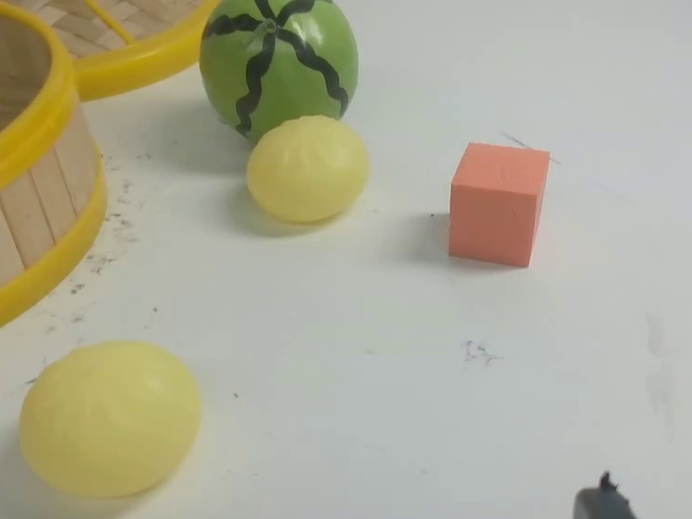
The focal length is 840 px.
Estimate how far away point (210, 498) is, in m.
0.27
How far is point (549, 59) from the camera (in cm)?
47.5
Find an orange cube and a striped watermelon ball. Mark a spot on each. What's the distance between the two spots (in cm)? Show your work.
Orange cube: pixel (499, 183), depth ~ 32.3 cm
Striped watermelon ball: pixel (277, 63), depth ~ 36.7 cm
Gap in the image plane ~ 10.9 cm
Depth gap = 36.7 - 32.3 = 4.4 cm
Distance = sqrt(gap in the image plane**2 + depth gap**2) = sqrt(10.9**2 + 4.4**2) = 11.8 cm
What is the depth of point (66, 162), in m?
0.33
